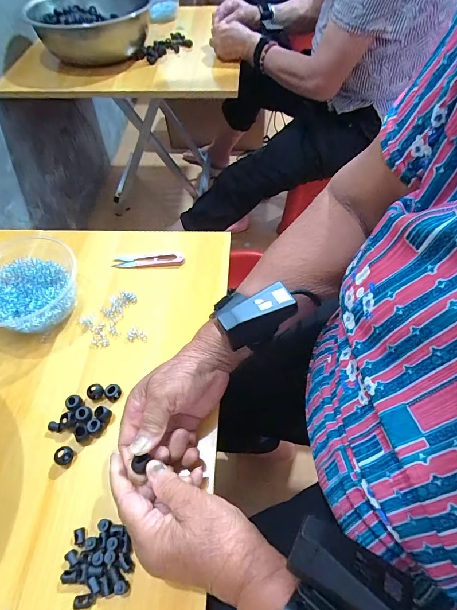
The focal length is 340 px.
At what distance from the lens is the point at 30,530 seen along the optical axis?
30.4 centimetres

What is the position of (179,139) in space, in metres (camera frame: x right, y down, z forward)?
(-0.210, -0.699, 1.497)

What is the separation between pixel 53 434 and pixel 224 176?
794mm

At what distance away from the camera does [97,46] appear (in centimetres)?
81.5

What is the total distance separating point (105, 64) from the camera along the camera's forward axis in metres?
0.857

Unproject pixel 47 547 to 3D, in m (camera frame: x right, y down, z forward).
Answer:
(-0.163, 0.220, 0.294)

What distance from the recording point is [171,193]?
4.619ft

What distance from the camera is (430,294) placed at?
0.189 meters

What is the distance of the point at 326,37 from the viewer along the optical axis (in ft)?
2.504

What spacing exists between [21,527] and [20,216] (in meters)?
0.838

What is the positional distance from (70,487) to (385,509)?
28.2 centimetres

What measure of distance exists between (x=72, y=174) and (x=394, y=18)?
1.019m

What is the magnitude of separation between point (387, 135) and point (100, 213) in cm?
119.6

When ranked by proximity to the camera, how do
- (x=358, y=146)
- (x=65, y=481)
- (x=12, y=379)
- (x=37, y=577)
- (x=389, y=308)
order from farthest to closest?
1. (x=358, y=146)
2. (x=12, y=379)
3. (x=65, y=481)
4. (x=37, y=577)
5. (x=389, y=308)

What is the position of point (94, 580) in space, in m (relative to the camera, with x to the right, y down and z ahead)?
(-0.112, 0.232, 0.273)

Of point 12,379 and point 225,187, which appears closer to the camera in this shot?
point 12,379

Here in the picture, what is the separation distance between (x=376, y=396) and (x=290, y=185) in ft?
2.808

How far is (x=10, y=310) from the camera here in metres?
0.405

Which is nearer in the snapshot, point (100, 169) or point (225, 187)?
point (225, 187)

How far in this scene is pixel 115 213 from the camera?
1.310 metres

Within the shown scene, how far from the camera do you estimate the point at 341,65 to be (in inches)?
30.08

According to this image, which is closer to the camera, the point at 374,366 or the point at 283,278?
the point at 374,366

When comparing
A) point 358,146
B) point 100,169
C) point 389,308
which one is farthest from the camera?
point 100,169
